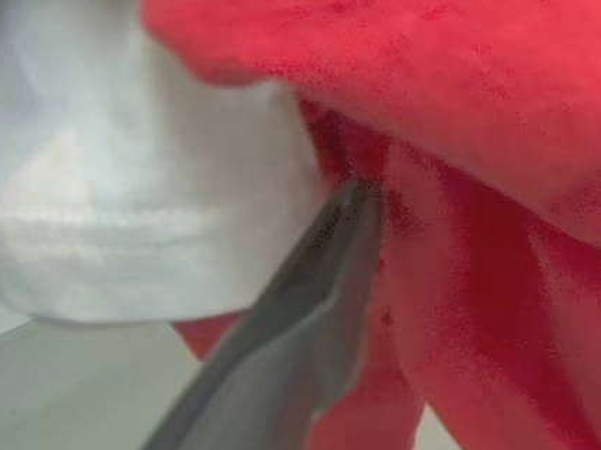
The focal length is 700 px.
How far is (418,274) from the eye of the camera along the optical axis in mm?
117

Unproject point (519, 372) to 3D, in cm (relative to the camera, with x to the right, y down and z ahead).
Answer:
(3.7, 2.6, 11.7)

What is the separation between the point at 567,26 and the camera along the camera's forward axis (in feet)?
0.238

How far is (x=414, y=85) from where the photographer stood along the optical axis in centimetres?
7.5

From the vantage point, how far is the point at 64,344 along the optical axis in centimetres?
85.9

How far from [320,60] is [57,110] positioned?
0.176 ft

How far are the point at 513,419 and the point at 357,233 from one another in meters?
0.050

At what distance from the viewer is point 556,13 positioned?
0.072 m

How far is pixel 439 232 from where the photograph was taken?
110 millimetres

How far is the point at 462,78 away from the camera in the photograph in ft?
0.242

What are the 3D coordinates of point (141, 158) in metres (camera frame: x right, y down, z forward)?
(-0.023, -0.010, 0.112)

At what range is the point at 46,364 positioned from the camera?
2.783 ft

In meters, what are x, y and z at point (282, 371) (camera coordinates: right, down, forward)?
(-0.002, 0.016, 0.081)

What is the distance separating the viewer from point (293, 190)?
11.8cm
